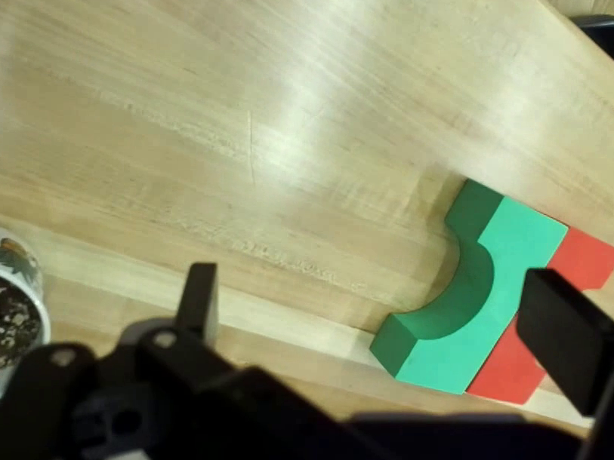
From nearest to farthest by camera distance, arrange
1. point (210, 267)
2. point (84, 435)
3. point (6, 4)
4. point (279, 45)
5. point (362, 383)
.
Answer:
1. point (84, 435)
2. point (210, 267)
3. point (6, 4)
4. point (279, 45)
5. point (362, 383)

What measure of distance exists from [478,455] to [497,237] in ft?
1.048

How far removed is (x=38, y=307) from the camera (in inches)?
10.05

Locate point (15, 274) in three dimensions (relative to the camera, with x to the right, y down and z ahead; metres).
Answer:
(-0.134, 0.021, 0.247)

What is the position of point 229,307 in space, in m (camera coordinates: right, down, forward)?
(-0.051, 0.051, 0.365)

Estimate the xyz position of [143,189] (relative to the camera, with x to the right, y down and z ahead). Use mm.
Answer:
(-93, -23, 309)

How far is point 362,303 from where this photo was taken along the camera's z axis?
410 mm

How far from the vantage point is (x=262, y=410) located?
0.086m

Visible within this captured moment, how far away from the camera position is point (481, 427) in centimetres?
9.6

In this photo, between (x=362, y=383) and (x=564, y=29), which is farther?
(x=362, y=383)

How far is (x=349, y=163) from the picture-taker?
358mm

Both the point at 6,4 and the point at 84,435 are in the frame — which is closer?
the point at 84,435

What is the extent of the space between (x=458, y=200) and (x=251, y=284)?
16.2 centimetres

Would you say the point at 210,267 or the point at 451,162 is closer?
the point at 210,267

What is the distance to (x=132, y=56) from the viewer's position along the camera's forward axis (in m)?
0.279

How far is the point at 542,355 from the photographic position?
153mm

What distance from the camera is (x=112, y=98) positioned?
11.15 inches

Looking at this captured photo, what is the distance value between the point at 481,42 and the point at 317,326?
22.1cm

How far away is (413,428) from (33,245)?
264mm

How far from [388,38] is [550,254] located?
202 millimetres

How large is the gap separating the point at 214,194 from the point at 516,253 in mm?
219

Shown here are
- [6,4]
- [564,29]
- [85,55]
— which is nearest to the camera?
[6,4]

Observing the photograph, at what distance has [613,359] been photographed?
126 mm
